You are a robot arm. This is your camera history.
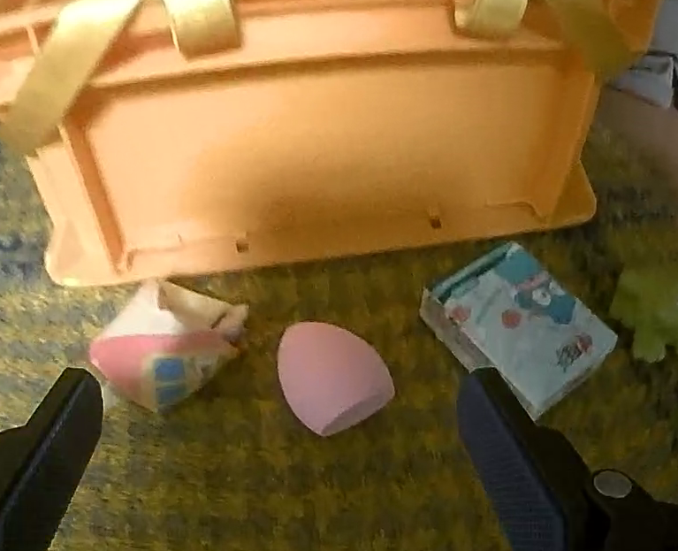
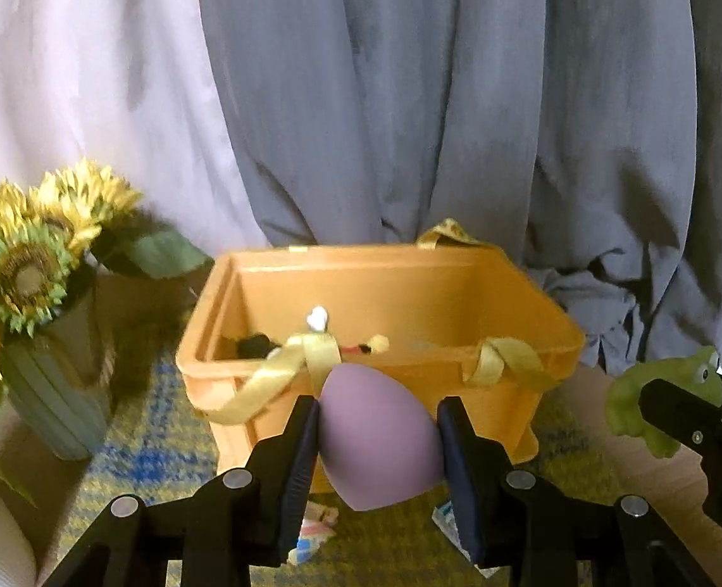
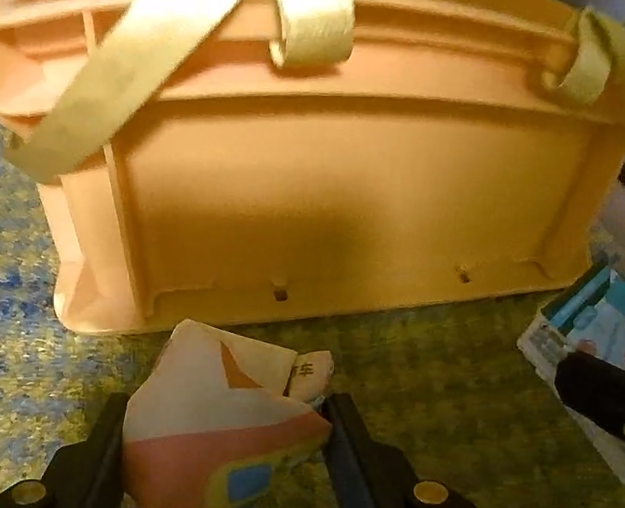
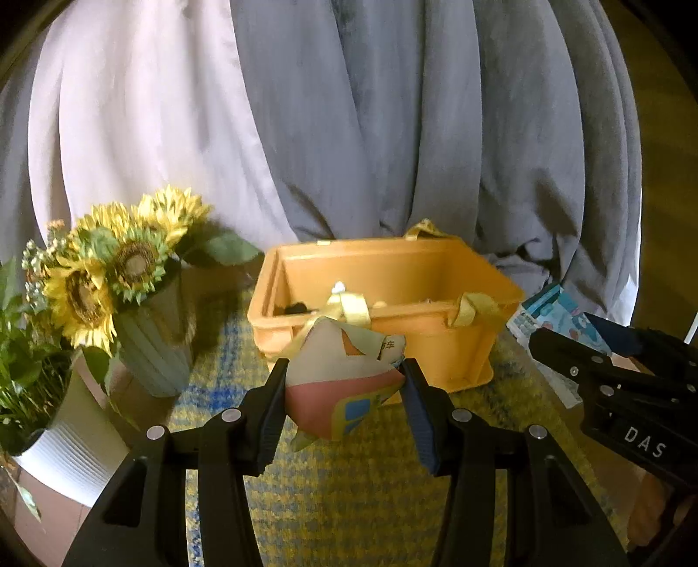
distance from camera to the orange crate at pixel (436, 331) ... 252 mm
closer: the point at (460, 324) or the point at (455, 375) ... the point at (460, 324)
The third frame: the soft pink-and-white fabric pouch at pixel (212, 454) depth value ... 89 mm
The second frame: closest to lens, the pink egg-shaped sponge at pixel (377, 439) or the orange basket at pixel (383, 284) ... the pink egg-shaped sponge
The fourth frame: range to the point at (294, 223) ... 462 mm
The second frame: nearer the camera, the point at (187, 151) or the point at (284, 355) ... the point at (284, 355)
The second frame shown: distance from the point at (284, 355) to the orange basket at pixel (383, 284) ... 197 mm
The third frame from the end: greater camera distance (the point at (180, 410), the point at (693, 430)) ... the point at (180, 410)
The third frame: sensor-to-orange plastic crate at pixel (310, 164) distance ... 165 mm
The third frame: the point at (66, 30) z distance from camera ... 100 mm
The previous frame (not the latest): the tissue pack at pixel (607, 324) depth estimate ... 142 mm
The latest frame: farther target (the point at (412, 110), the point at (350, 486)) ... the point at (412, 110)
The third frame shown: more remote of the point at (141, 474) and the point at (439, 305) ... the point at (439, 305)
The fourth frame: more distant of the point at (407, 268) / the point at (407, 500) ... the point at (407, 268)
